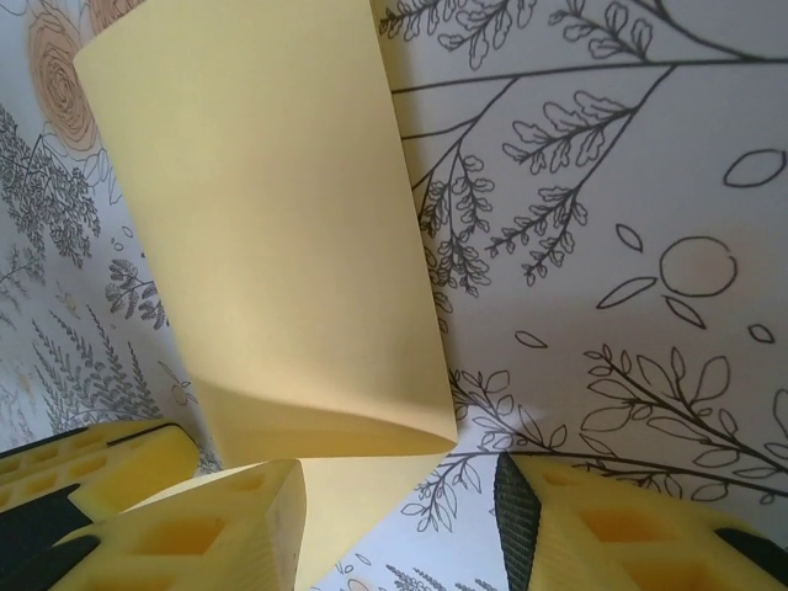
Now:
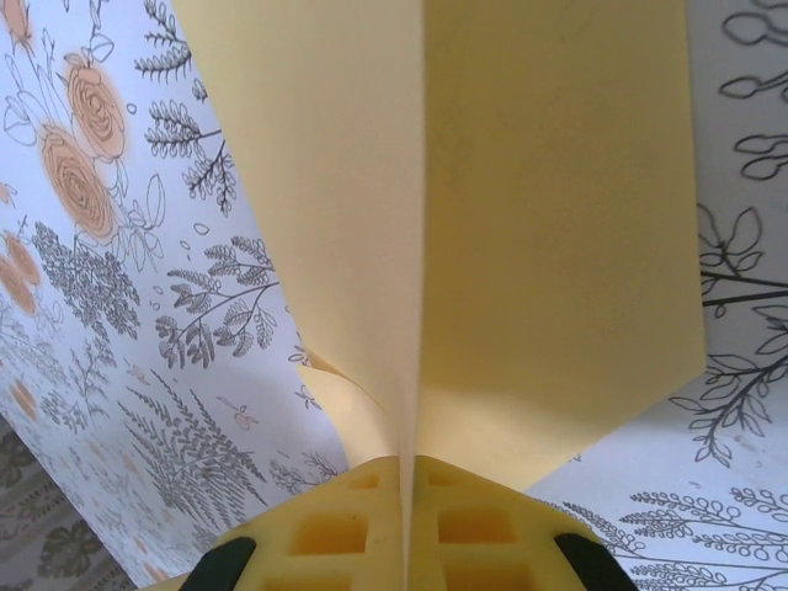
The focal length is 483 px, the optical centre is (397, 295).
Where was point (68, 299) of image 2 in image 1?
[7, 196]
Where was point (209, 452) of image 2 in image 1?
[128, 409]
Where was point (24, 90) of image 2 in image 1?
out of view
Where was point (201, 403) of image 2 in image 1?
[136, 359]
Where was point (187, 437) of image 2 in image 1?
[106, 385]
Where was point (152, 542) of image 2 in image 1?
hidden
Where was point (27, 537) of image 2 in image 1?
out of view
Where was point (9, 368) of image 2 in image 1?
out of view
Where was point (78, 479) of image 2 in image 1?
out of view
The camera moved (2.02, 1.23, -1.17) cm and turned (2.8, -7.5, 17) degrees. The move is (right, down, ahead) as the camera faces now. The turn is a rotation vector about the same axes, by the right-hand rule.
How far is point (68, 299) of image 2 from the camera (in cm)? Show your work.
In image 1: (7, 196)
Lens distortion: small
Corrected for the turn = (7, 196) rotated by (-2.8, 7.5, -17) degrees = (95, 326)
Shift in x = 95 - 68 = 27 px
Pixels from centre = 95 - 397 = -302 px
Depth = (focal length * move right - pixels from centre * move ahead) / shift = (483 * 2.02 - (-302) * (-1.17)) / 27 = (975.66 - 353.34) / 27 = 622.32 / 27 = 23.0 cm
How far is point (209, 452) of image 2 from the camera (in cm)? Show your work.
In image 1: (128, 409)
Lens distortion: small
Corrected for the turn = (128, 409) rotated by (-2.8, 7.5, -17) degrees = (247, 489)
Shift in x = 247 - 209 = 38 px
Pixels from centre = 247 - 397 = -150 px
Depth = (focal length * move right - pixels from centre * move ahead) / shift = (483 * 2.02 - (-150) * (-1.17)) / 38 = (975.66 - 175.5) / 38 = 800.16 / 38 = 21.1 cm
